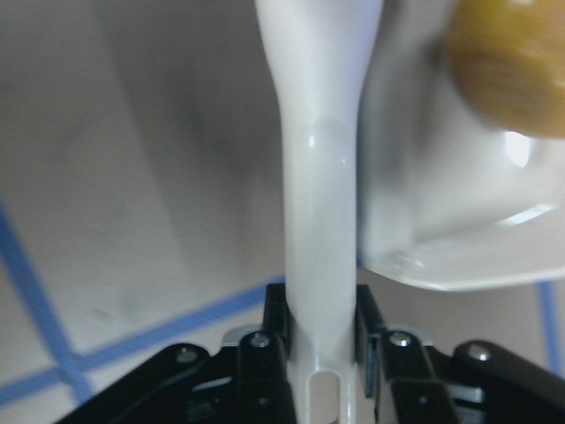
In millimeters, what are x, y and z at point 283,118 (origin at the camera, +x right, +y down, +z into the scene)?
(-2, -31, 137)

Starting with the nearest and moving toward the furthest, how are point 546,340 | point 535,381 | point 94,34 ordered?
point 535,381
point 94,34
point 546,340

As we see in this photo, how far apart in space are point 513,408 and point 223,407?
70 mm

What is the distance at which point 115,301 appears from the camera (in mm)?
179

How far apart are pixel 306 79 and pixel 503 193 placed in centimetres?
13.4

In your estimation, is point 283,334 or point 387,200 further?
point 387,200

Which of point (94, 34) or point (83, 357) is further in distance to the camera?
point (83, 357)

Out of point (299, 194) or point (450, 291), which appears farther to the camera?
point (450, 291)

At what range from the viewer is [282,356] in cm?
10.5

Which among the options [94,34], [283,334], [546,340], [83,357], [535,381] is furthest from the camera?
[546,340]

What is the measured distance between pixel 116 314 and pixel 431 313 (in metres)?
0.152

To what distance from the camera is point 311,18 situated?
0.123 metres

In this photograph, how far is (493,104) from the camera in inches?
7.73

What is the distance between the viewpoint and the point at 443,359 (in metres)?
0.111

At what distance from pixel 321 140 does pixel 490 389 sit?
0.271ft

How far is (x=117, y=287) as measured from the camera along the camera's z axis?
17.8cm

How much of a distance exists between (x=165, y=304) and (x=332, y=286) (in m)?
0.086

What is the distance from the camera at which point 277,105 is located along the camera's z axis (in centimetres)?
17.8

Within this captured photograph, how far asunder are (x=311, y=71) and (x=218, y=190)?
2.86 inches

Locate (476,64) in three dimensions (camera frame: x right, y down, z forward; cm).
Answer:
(8.6, -6.7, 19.0)

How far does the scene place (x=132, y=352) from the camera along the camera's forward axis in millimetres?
185

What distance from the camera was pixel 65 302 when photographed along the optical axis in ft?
0.574

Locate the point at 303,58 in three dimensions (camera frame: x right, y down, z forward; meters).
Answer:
(0.004, -0.047, 0.127)
